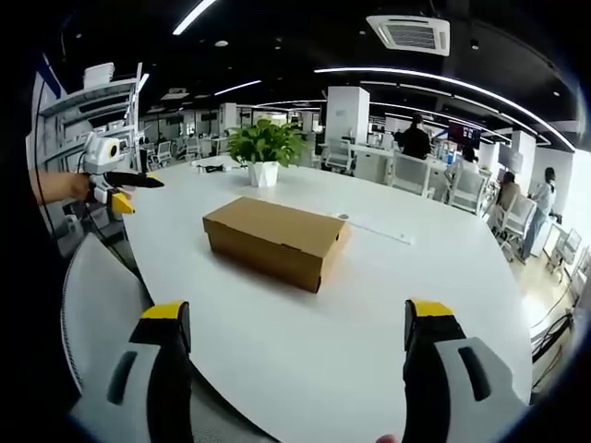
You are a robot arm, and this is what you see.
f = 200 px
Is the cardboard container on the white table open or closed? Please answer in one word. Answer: Closed
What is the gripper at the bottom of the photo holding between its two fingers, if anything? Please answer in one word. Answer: Nothing
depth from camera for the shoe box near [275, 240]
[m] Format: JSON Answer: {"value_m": 0.4}
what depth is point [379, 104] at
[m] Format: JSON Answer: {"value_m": 5.3}
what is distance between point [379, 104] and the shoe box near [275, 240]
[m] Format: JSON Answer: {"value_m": 6.9}
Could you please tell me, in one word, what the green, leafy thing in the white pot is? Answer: Plant
